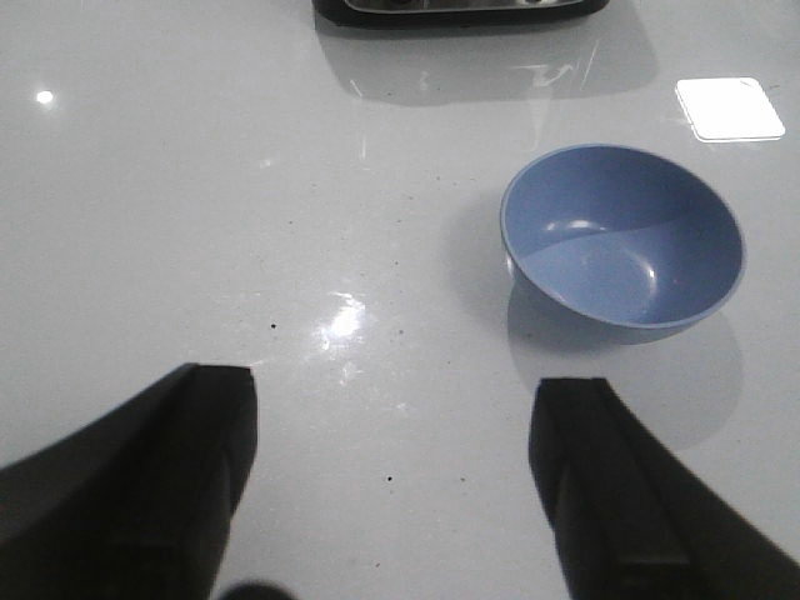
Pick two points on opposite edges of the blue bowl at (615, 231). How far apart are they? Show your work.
Actual size ≈ 13.3 cm
Edge pixels: (504, 198), (741, 277)
Apparent size = √((741 − 504)² + (277 − 198)²) = 250 px
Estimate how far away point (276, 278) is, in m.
0.40
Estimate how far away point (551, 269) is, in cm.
39.5
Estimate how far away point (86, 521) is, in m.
0.07
